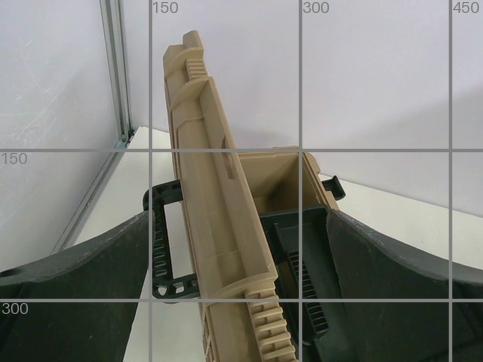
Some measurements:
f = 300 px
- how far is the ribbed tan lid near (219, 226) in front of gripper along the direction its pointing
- 1.4in.
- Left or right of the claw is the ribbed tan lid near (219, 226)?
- Left.
